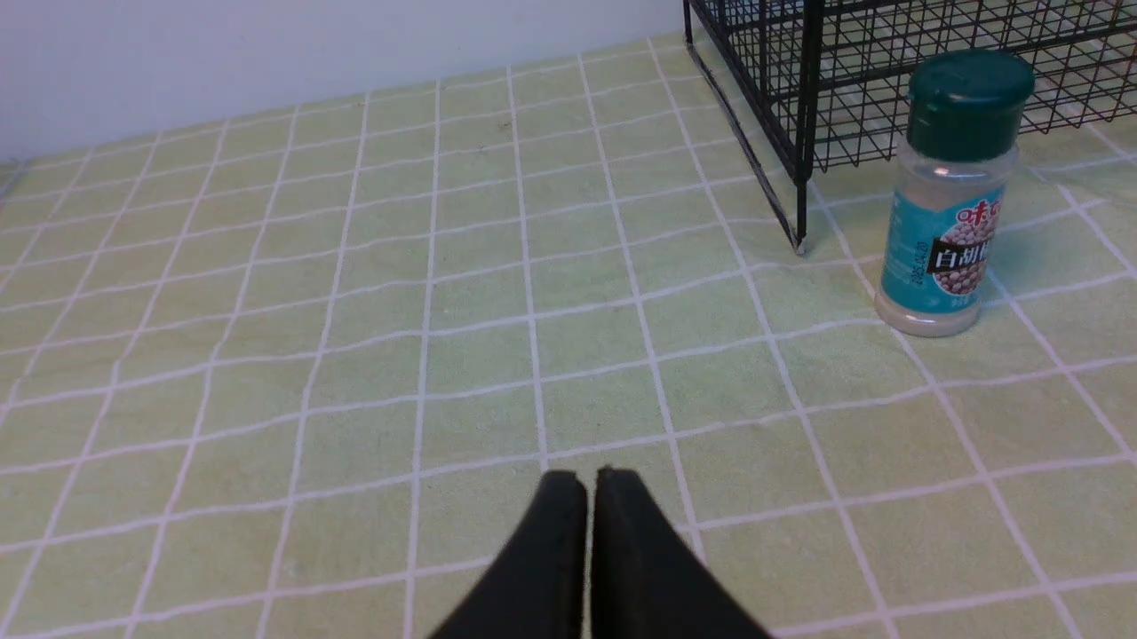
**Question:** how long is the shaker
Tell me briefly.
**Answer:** Somewhere around 10.8 cm.

